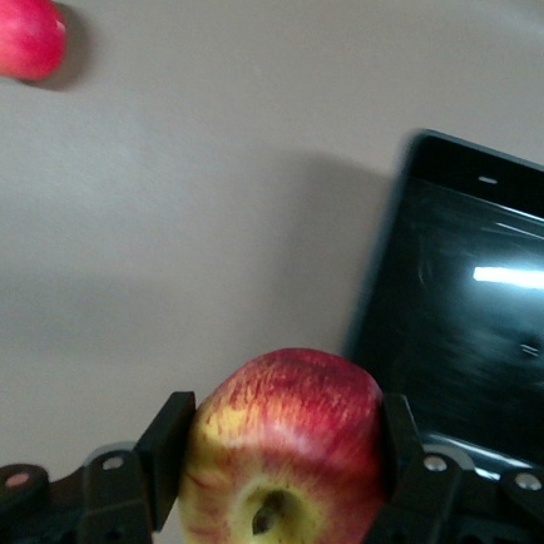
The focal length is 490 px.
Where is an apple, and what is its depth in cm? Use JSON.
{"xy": [283, 463], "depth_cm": 12.4}
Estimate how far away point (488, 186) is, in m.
0.399
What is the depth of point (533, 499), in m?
0.099
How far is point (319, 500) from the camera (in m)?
0.124
